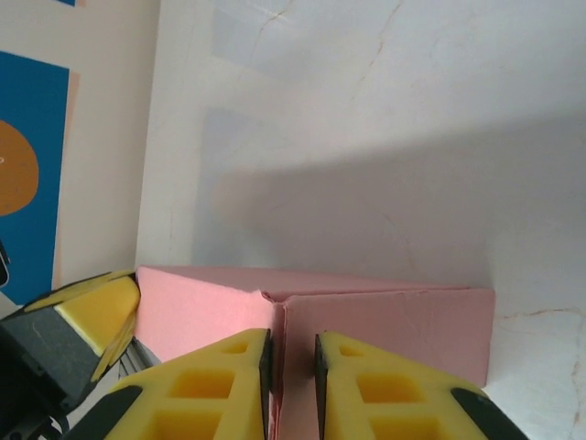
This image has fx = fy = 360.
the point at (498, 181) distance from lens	14.5 centimeters.
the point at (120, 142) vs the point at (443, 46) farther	The point at (120, 142).
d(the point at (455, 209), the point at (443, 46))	7.8 centimeters.
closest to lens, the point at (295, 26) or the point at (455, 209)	The point at (455, 209).
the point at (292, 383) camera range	8.9 centimeters.
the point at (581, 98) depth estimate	12.4 centimeters.
